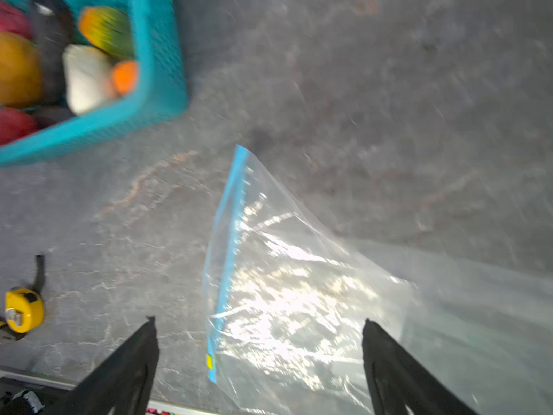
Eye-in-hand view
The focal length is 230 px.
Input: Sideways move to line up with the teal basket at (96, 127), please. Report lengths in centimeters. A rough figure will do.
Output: 13 cm left
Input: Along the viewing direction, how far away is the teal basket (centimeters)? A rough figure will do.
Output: 19 cm
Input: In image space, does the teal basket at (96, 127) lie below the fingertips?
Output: no
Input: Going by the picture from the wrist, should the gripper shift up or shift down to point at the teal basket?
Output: up
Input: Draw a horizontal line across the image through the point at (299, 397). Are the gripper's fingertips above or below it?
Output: above
